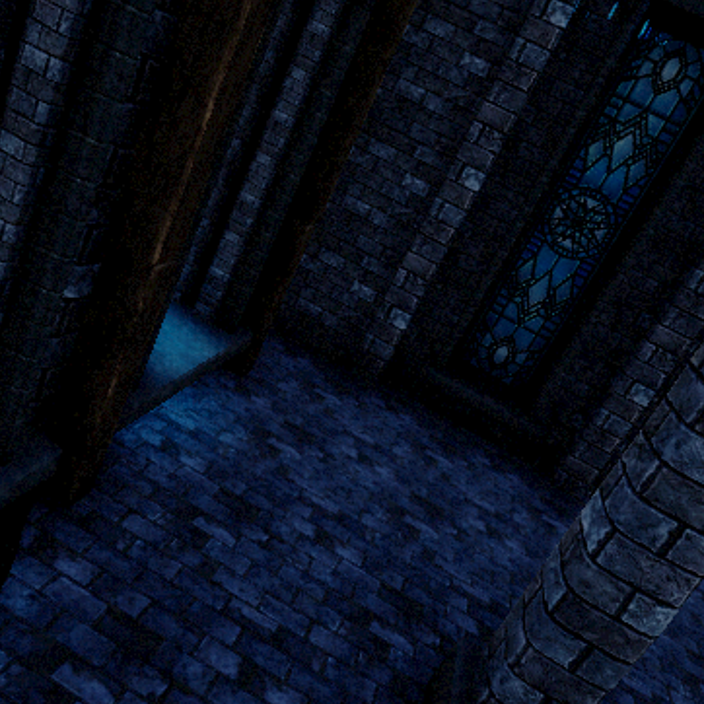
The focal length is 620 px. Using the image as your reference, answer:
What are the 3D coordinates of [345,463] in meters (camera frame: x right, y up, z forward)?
(-0.07, -1.11, 6.34)

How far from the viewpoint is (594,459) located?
7870 mm

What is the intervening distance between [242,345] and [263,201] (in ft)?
4.98

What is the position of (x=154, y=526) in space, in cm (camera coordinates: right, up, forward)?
(-141, -123, 449)

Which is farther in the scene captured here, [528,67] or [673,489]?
[528,67]

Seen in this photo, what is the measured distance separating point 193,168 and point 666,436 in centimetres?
280

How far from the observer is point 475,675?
3801 millimetres

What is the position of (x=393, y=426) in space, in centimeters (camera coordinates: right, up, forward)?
(50, -89, 756)

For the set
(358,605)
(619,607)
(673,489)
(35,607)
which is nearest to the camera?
(673,489)

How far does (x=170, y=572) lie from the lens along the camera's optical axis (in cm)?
419

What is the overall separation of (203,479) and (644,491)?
3419 millimetres

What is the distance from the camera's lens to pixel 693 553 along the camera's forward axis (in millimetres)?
2981

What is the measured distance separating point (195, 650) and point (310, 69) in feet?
14.8

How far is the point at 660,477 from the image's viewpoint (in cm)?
295

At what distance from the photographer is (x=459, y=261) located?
25.8 feet

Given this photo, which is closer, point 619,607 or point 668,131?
point 619,607

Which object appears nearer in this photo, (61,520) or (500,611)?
(61,520)

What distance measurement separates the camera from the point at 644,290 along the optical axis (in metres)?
7.43

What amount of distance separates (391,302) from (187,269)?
2860 mm

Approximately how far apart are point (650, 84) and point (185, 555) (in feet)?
22.7

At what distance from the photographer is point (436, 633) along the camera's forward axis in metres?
4.82

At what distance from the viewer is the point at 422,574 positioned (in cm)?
535

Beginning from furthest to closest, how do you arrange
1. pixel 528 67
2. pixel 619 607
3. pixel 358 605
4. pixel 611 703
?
pixel 528 67 > pixel 611 703 > pixel 358 605 > pixel 619 607
